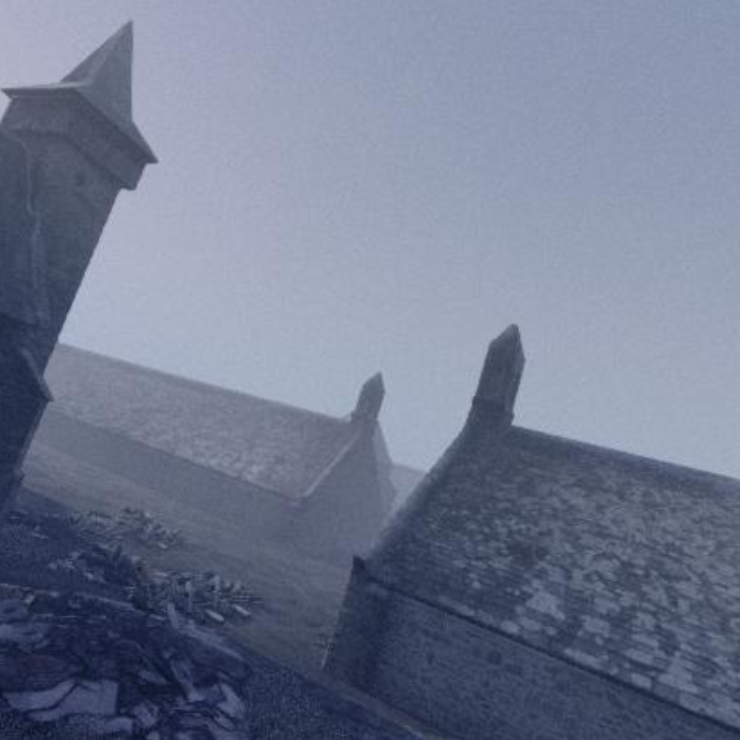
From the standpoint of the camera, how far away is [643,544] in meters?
17.4

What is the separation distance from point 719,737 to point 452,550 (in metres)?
7.26

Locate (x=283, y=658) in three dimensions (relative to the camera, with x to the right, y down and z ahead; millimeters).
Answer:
(-2491, 8176, 16220)

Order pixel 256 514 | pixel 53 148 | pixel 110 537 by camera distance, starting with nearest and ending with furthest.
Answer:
pixel 53 148, pixel 110 537, pixel 256 514

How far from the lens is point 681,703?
1331cm

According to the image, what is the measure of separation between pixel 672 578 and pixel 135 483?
3612 cm

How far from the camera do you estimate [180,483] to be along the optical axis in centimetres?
4013

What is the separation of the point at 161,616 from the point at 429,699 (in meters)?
7.37

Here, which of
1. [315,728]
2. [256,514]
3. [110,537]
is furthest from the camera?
[256,514]

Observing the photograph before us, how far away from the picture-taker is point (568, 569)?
16716 millimetres

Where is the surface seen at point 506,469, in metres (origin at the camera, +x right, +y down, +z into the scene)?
(4.77, 3.53, 20.71)

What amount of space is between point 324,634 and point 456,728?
6.16 metres

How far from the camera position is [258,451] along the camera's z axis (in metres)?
40.9

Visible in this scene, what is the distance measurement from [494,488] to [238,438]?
1047 inches

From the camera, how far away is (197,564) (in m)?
23.6

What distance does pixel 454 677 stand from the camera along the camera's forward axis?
603 inches

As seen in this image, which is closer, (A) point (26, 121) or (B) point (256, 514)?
(A) point (26, 121)

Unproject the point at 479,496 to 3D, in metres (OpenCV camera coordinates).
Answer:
(3.61, 4.24, 19.54)

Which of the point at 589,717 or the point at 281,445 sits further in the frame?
the point at 281,445

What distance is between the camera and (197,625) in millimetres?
16346

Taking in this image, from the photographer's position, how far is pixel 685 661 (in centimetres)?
1420

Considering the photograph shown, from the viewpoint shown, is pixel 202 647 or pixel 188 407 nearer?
pixel 202 647

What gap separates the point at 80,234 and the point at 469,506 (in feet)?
58.1
